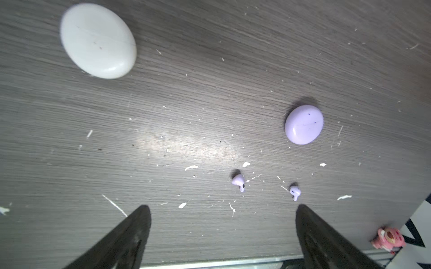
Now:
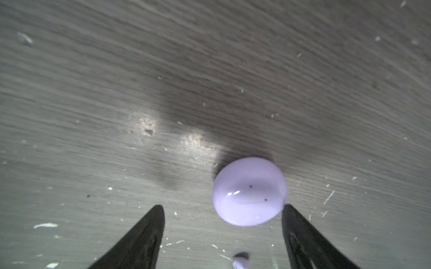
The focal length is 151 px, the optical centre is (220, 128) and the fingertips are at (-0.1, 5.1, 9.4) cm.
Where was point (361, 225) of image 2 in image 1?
[360, 151]
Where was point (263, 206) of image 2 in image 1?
[313, 127]
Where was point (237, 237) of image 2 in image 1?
[292, 168]
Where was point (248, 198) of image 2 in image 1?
[307, 122]
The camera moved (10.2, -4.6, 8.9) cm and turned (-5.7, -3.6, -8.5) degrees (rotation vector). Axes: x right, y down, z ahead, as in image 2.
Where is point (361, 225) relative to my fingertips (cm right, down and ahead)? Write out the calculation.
Match in image 1: (360, 151)
Lens distortion: small
Corrected for the turn = (360, 151) rotated by (5.7, 3.6, 8.5) degrees = (372, 159)
Shift in y = 159 − 225 = -66 px
Pixels from centre = 159 − 128 = 31 px
Depth = (focal length × move down − pixels from centre × move ahead) ÷ shift = (151 × (-4.6) − 31 × 8.9) ÷ (-66) = (-694.6 − 275.9) ÷ (-66) = -970.5 ÷ (-66) = 14.7 cm
Right of the camera ≈ 13.7 cm
Down from the camera ≈ 8.9 cm
Offset = (right, down, depth) − fingertips = (13.7, 8.9, 14.7) − (-0.1, 5.1, 9.4) = (13.8, 3.8, 5.3) cm
Between the fingers? no
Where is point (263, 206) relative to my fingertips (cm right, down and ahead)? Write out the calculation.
Match in image 1: (313, 127)
Lens distortion: small, but non-square pixels can throw off triangulation
Depth ≈ 9.2 cm
Right of the camera ≈ 2.6 cm
Down from the camera ≈ 4.4 cm
Offset = (right, down, depth) − fingertips = (2.6, 4.4, 9.2) − (-0.1, 5.1, 9.4) = (2.7, -0.7, -0.2) cm
Between the fingers? maybe
